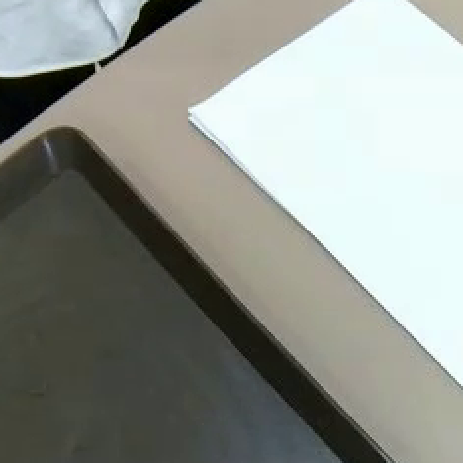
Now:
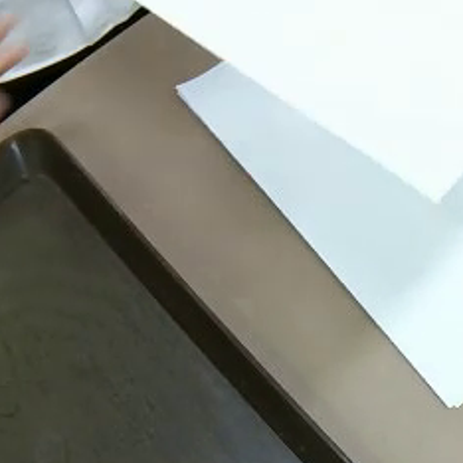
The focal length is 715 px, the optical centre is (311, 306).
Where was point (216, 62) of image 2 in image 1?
[233, 77]
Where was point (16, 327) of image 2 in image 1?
[47, 312]
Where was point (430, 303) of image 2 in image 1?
[437, 291]
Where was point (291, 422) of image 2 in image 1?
[310, 398]
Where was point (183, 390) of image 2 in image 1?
[206, 370]
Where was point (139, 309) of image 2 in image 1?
[165, 296]
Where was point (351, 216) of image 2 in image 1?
[363, 211]
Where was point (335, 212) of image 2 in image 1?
[348, 207]
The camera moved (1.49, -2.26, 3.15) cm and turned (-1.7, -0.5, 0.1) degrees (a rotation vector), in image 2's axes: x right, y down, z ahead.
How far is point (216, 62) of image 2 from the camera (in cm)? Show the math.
In image 1: (233, 77)
Lens distortion: too large to triangulate
Estimated depth ≈ 51.1 cm
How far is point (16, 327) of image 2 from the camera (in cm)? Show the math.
In image 1: (47, 312)
Lens distortion: too large to triangulate
Estimated depth ≈ 44.1 cm
